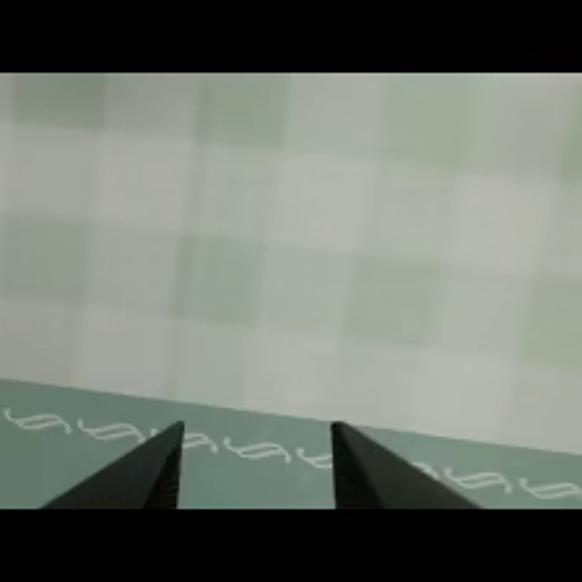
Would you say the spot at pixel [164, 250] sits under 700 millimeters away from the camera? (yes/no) yes
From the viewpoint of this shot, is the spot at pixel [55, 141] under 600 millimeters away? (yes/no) yes
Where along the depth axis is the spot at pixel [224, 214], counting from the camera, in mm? approximately 272 millimeters
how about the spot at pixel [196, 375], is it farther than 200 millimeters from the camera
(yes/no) yes
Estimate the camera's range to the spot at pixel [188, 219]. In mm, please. approximately 273 millimeters
